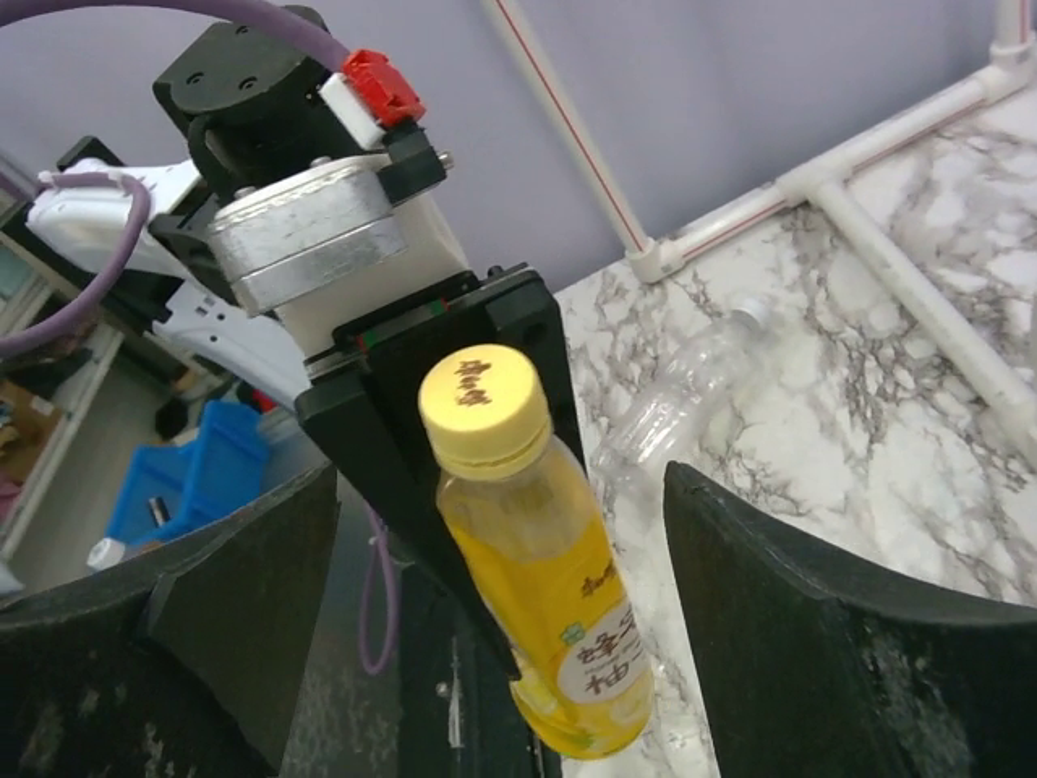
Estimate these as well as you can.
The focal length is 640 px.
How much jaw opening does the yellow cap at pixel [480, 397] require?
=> Approximately 29mm.
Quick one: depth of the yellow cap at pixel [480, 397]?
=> Approximately 150mm.
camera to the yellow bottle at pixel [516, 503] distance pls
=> Approximately 164mm.
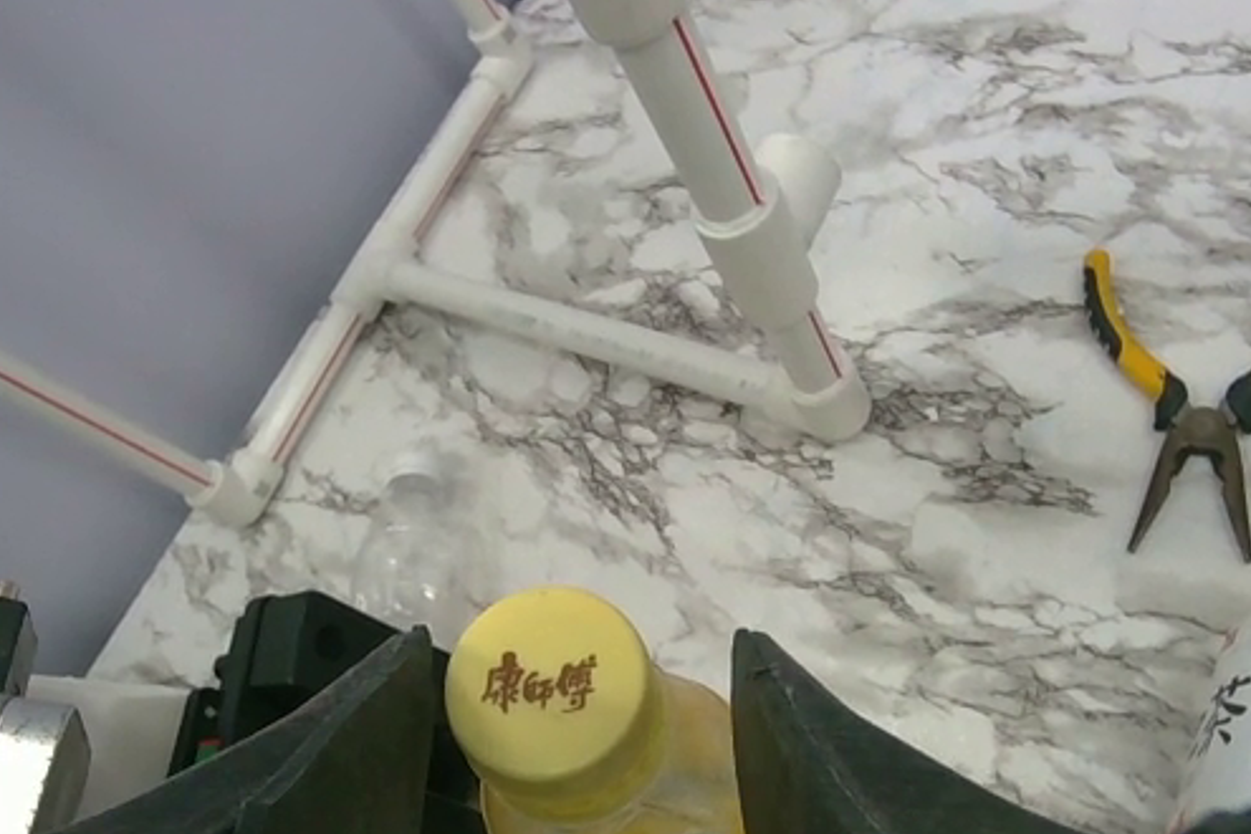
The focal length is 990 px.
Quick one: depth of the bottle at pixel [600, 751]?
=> Approximately 131mm.
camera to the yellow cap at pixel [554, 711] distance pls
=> Approximately 134mm.
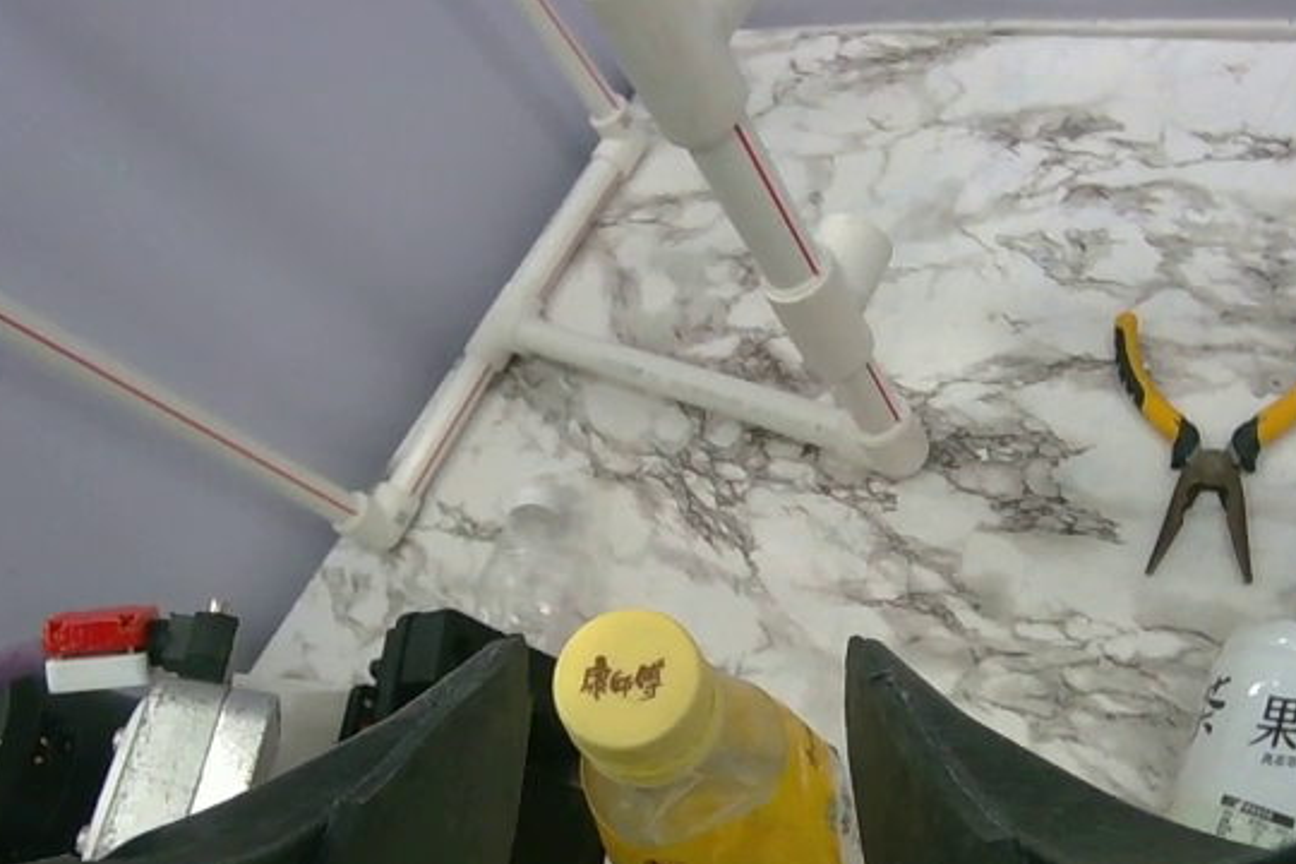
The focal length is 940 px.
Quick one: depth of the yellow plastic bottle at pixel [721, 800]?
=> Approximately 210mm.
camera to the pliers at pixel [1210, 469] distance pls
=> Approximately 452mm.
